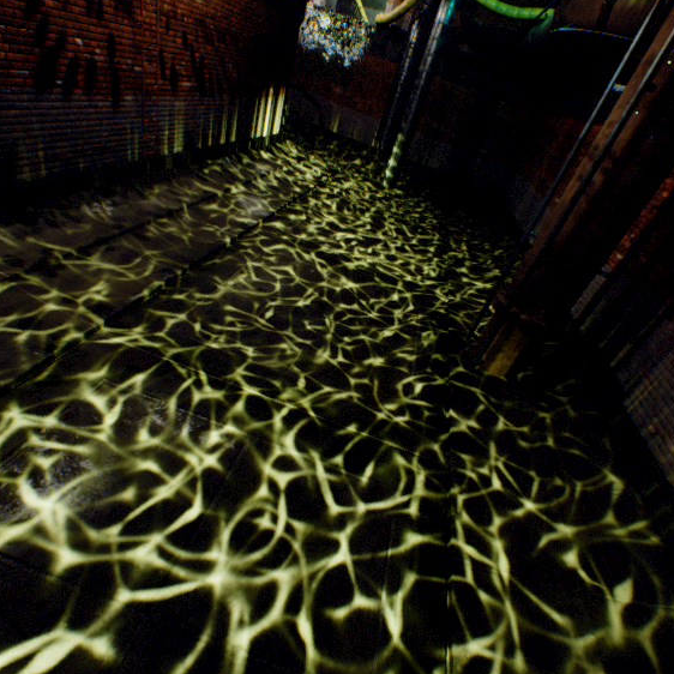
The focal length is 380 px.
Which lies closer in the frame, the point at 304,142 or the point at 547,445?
the point at 547,445

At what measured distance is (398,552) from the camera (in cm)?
398

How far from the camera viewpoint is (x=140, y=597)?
3.29 meters

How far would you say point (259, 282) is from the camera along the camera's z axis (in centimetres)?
777

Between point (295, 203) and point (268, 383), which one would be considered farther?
point (295, 203)

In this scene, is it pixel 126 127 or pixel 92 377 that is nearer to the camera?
pixel 92 377

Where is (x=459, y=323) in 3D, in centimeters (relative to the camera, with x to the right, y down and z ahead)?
(265, -30, 809)

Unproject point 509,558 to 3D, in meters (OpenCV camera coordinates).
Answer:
(1.83, 2.33, 4.02)

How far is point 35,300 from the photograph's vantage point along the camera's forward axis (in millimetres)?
5200

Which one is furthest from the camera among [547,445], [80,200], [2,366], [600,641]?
[80,200]

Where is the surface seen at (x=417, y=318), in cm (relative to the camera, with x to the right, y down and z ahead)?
(176, -41, 816)

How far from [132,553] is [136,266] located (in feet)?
15.0

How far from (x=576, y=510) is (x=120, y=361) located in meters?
5.85

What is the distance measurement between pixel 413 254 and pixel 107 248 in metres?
7.91

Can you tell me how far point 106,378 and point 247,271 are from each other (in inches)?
146

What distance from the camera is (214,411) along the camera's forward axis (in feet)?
15.7

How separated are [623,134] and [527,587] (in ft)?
17.6

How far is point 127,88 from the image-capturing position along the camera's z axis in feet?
24.0

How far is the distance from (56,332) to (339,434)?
377cm

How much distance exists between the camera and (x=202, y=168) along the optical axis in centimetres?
996

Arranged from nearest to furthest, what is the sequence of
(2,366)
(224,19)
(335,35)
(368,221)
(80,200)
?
(2,366), (80,200), (224,19), (368,221), (335,35)

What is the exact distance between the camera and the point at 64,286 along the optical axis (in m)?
5.57

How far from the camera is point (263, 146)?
13.4m
